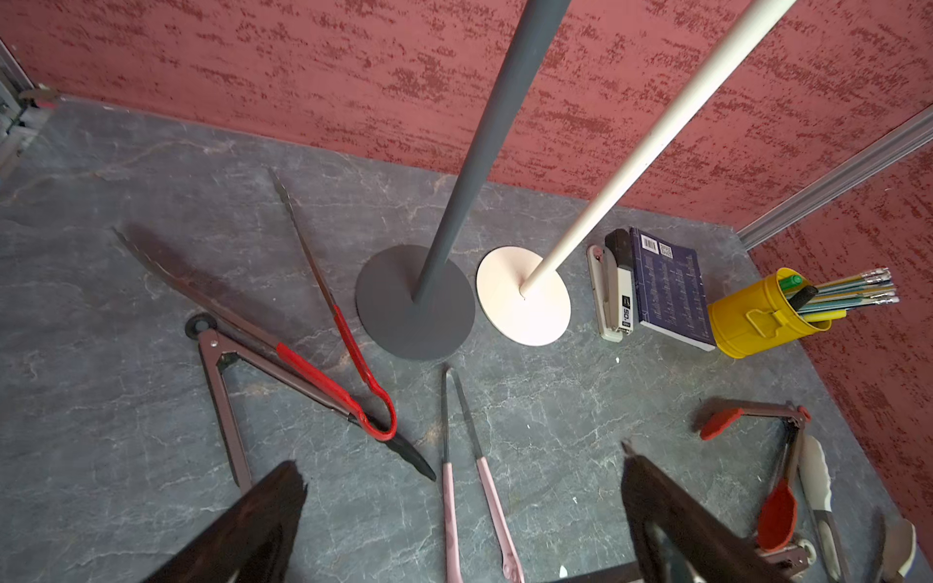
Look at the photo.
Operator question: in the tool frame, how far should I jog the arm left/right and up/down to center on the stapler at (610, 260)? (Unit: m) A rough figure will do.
Go 0.21 meters right and 0.09 meters down.
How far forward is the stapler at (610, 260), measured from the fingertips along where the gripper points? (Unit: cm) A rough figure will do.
38 centimeters along the approach axis.
